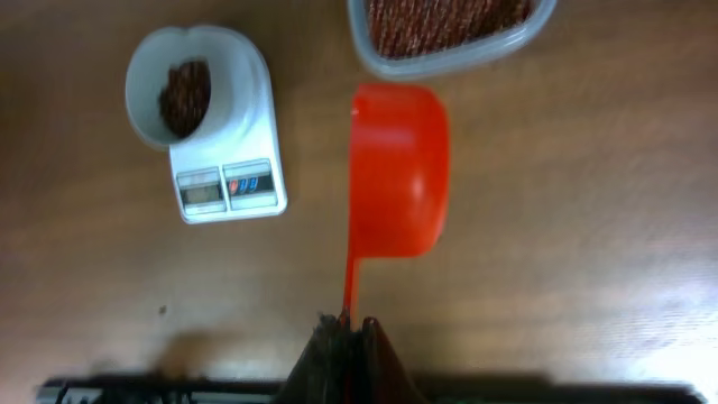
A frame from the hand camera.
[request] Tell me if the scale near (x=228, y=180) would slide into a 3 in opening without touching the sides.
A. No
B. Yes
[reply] A. No
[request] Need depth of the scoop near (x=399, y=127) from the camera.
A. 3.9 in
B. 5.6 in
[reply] A. 3.9 in
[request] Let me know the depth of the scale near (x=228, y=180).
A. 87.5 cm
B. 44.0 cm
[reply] B. 44.0 cm
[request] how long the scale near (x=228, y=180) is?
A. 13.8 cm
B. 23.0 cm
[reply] B. 23.0 cm
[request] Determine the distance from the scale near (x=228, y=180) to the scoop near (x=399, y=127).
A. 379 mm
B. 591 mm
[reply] A. 379 mm
